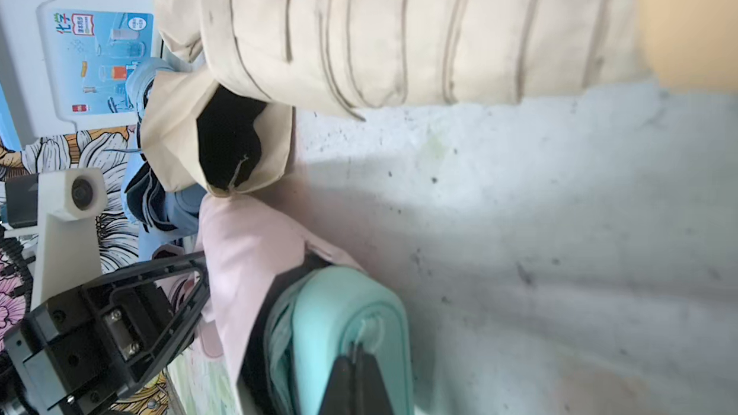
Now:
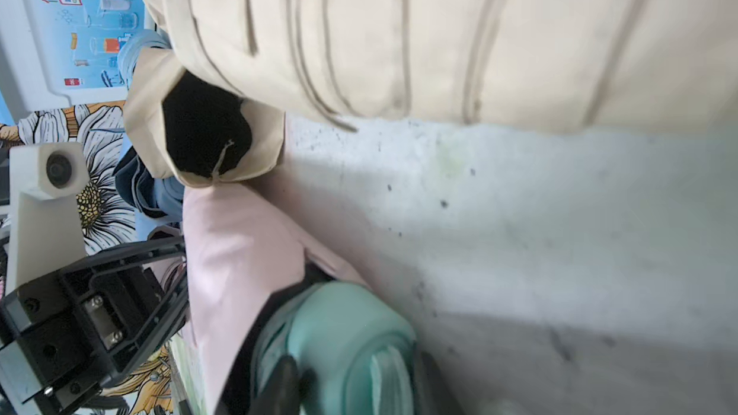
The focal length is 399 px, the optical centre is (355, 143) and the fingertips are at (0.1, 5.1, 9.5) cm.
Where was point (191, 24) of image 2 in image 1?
[232, 42]
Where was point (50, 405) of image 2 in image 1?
[72, 412]
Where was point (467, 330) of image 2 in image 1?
[456, 279]
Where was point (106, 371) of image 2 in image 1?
[124, 381]
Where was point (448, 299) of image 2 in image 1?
[439, 257]
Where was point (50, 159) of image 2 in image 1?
[75, 182]
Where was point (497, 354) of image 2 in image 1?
[479, 293]
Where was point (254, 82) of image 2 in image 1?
[285, 85]
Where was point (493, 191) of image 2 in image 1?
[471, 164]
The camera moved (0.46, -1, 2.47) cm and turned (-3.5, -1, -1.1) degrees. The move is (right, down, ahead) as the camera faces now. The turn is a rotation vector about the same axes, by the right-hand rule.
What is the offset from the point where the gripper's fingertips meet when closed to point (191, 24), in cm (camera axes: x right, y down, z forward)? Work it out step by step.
Same point in image 1: (232, 42)
Lens distortion: small
Corrected for the turn = (232, 42) rotated by (3.5, 1, 1.1) degrees = (240, 14)
Disparity in x = 240 - 191 = 49 px
Pixels from centre = 240 - 355 = -115 px
Depth = (focal length * move right - pixels from centre * move ahead) / disparity = (399 * 0.46 - (-115) * 2.47) / 49 = (183.54 - (-284.05)) / 49 = 467.59 / 49 = 9.5 cm
Right of the camera = (x - centre x) * depth / focal length = (191 - 355) * 9.5 / 399 = -3.9 cm
Down from the camera = (y - centre y) * depth / focal length = (24 - 143) * 9.5 / 399 = -2.8 cm
Offset = (right, down, depth) - fingertips = (-3.9, -2.8, 9.5) - (0.1, 5.1, 9.5) = (-4.0, -7.9, 0.0) cm
Between the fingers? no
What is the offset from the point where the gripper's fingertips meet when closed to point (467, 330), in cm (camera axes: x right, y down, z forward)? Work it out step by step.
Same point in image 1: (456, 279)
Lens distortion: small
Corrected for the turn = (456, 279) rotated by (3.5, 1, 1.1) degrees = (459, 255)
Disparity in y = 255 - 330 = -75 px
Pixels from centre = 255 - 143 = 112 px
Depth = (focal length * move down - pixels from centre * move ahead) / disparity = (399 * (-1) - 112 * 2.47) / (-75) = (-399 - 276.64) / (-75) = -675.64 / (-75) = 9.0 cm
Right of the camera ~ 2.6 cm
Down from the camera ~ 3.9 cm
Offset = (right, down, depth) - fingertips = (2.6, 3.9, 9.0) - (0.1, 5.1, 9.5) = (2.5, -1.2, -0.5) cm
Between the fingers? maybe
